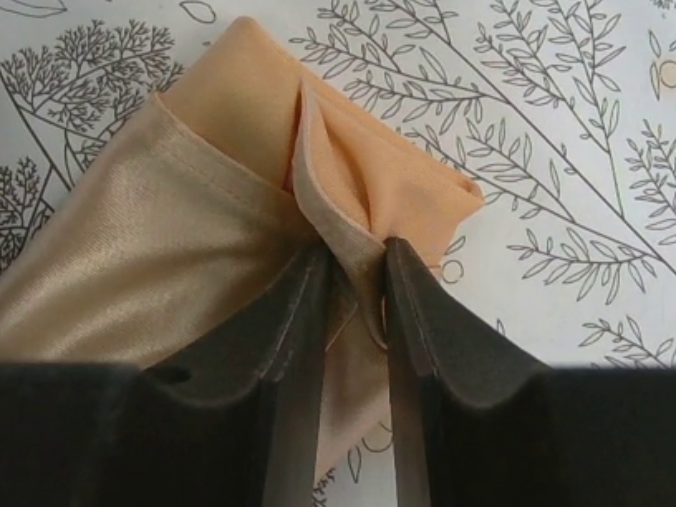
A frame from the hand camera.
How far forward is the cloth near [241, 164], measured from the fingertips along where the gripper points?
Roughly 0.008 m.

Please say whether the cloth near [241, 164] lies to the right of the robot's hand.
No

